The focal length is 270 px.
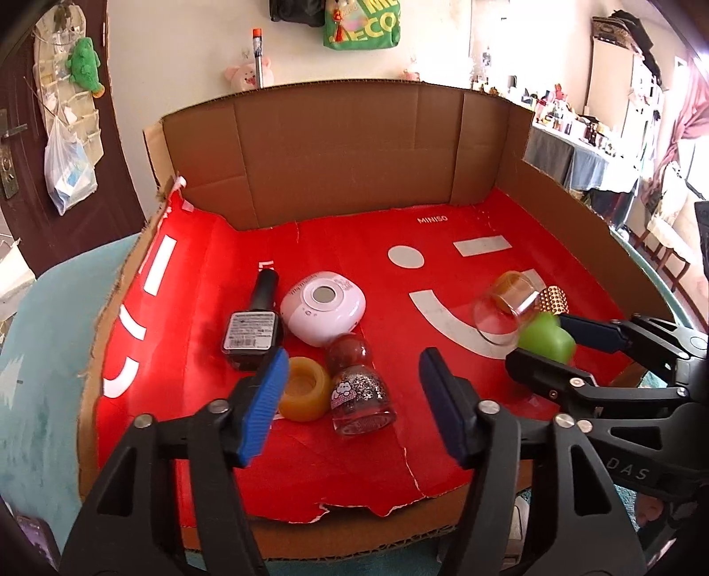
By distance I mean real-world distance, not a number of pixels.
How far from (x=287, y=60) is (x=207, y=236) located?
110.3 cm

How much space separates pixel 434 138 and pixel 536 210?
132mm

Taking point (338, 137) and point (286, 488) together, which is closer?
point (286, 488)

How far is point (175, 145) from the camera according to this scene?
0.183 meters

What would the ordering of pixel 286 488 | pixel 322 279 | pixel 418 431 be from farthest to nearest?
1. pixel 322 279
2. pixel 418 431
3. pixel 286 488

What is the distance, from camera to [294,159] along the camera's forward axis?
226mm

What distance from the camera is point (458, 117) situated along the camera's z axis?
0.222m

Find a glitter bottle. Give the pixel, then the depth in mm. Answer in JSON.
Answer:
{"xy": [361, 390], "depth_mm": 120}

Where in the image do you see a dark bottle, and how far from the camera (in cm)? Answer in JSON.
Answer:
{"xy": [255, 330], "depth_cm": 15.2}

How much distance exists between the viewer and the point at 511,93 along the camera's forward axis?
41.38 inches

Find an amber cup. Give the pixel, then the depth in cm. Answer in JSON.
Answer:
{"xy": [304, 390], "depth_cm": 13.2}

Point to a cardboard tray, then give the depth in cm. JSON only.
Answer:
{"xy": [346, 146], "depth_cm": 22.8}

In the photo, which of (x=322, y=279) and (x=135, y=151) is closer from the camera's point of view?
(x=322, y=279)

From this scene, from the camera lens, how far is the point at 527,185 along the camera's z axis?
0.784ft

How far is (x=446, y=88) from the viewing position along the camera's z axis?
19.9cm

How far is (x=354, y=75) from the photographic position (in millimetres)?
968

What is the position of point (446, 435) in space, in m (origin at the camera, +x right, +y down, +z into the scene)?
(0.031, 0.050, 0.076)

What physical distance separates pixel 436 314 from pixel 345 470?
12.0 cm

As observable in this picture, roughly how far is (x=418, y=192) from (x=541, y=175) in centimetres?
13.7

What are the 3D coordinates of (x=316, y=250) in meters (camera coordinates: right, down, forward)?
(-0.031, -0.028, 0.237)

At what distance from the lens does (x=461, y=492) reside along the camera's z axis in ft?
0.304
